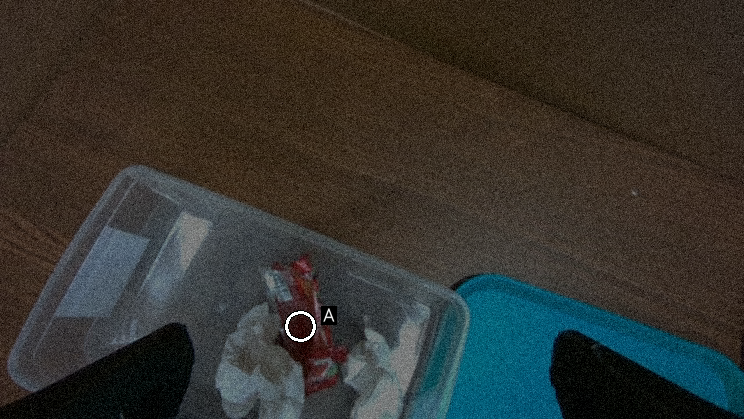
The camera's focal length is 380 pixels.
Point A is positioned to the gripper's left.
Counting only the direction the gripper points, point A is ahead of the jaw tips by 20.0 cm.
